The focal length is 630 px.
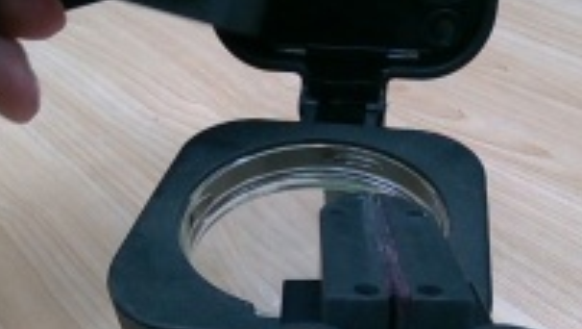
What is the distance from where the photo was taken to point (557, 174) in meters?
0.28

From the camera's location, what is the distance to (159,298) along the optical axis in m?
0.11

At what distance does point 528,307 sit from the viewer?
213mm

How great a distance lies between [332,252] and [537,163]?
0.741ft

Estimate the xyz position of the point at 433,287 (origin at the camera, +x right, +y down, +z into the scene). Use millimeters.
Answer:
(18, 16, 79)

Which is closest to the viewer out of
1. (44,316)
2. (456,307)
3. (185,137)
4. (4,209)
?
(456,307)

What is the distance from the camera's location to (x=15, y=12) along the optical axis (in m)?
0.16

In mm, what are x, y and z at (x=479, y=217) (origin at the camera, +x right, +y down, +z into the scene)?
(34, 10, 111)

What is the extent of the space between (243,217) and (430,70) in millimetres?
61

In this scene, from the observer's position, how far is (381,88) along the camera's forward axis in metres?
0.17

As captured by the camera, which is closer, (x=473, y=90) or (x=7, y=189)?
(x=7, y=189)

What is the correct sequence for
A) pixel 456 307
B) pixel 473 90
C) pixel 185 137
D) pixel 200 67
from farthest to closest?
pixel 200 67
pixel 473 90
pixel 185 137
pixel 456 307

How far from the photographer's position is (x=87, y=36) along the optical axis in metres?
0.43

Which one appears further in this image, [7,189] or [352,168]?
[7,189]

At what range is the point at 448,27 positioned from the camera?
0.16 m

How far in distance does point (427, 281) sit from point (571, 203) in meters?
0.21

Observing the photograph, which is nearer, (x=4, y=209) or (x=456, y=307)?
(x=456, y=307)

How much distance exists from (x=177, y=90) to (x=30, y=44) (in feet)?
0.42

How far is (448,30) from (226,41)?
0.188 ft

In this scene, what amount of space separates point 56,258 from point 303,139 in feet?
0.47

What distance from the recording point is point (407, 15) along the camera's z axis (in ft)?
0.52

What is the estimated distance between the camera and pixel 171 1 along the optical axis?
0.484ft

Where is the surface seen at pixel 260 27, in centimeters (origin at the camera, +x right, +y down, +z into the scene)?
(-0.7, -3.3, 15.8)
